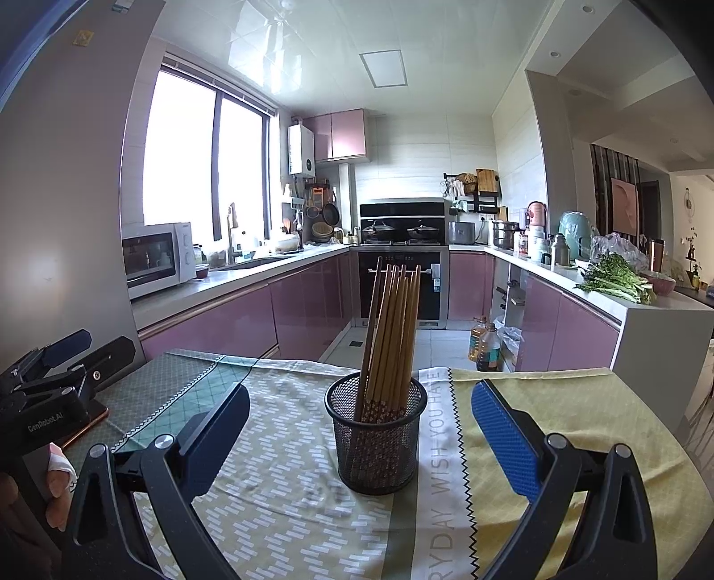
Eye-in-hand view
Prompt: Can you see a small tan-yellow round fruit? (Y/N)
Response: N

